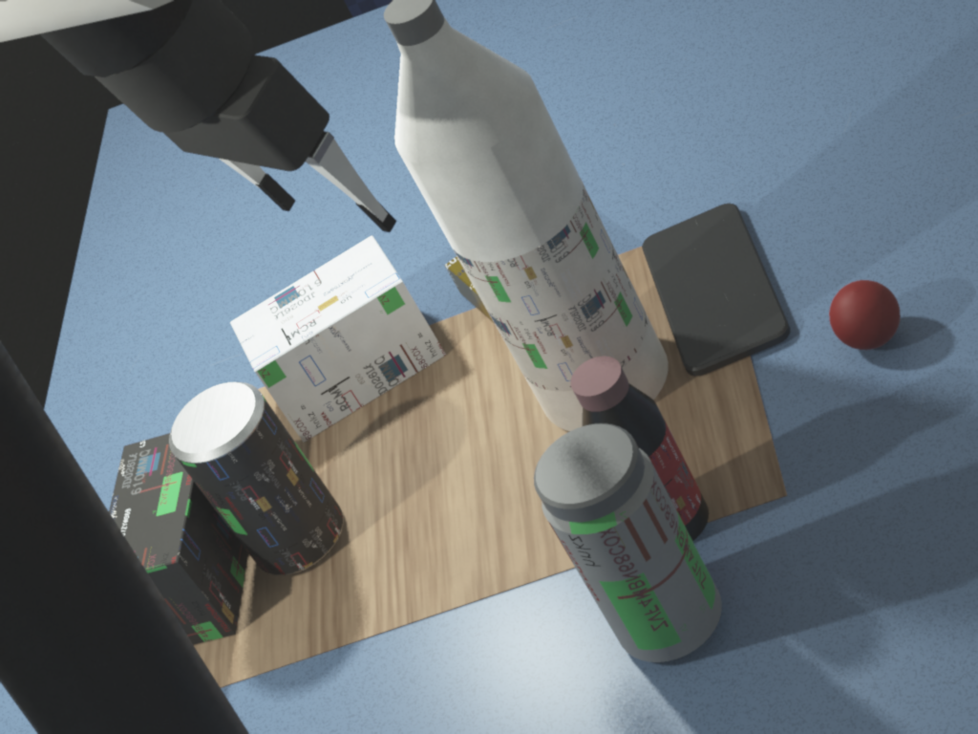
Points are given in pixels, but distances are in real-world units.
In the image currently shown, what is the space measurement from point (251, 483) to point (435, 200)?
217mm

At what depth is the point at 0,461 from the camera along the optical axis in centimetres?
77.7

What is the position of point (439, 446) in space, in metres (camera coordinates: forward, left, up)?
(1.299, 0.033, -0.053)

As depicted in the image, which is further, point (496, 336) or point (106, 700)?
point (496, 336)

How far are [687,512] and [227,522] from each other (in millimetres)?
300

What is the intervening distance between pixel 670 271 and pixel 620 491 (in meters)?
0.336

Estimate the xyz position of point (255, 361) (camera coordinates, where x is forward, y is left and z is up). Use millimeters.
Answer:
(1318, 157, 4)

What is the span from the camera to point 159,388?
1.471 m

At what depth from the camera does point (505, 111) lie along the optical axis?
1.100m

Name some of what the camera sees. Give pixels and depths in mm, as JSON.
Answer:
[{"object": "bottle", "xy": [516, 212], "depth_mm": 1129}, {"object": "box", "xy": [337, 338], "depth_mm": 1322}]

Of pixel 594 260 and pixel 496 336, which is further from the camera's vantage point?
pixel 496 336

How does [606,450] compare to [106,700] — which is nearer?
[106,700]

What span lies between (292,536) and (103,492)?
0.227 meters

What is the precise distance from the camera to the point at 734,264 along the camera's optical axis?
4.251 feet

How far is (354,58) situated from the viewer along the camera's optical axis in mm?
1692

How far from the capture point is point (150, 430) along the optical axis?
1.440 metres

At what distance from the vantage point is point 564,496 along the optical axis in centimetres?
101.7

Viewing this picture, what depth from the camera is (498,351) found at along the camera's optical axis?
134.4 centimetres
